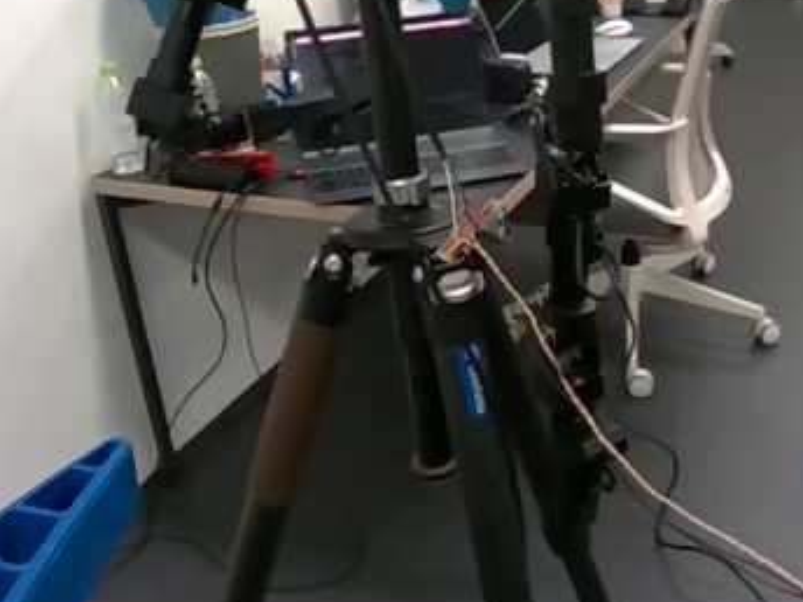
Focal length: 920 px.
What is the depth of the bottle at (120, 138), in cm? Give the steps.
Physical span ≈ 18.5 cm
Edge pixels: (101, 79), (132, 174)
Span in the image = √((132 - 101)² + (174 - 79)²) = 100 px
Distance from the camera = focal length × physical span / span in the image = 920 × 18.5 / 100 = 170.2 cm
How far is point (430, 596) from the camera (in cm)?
158.3
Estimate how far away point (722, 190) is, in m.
2.211
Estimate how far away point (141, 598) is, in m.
1.620
